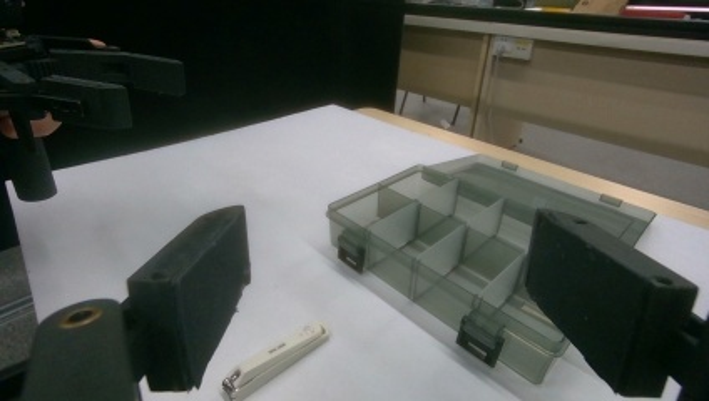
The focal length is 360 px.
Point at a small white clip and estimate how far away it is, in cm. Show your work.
Pixel: (270, 363)
Opposite edges: (267, 349), (283, 370)
Apparent span = √((283 − 267)² + (370 − 349)²) = 26 px
Actual span ≈ 1.6 cm
Depth = focal length × actual span ÷ apparent span = 360 × 1.6 ÷ 26 = 22.2 cm
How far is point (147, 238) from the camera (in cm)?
33.8
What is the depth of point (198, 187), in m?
0.419
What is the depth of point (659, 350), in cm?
6.5
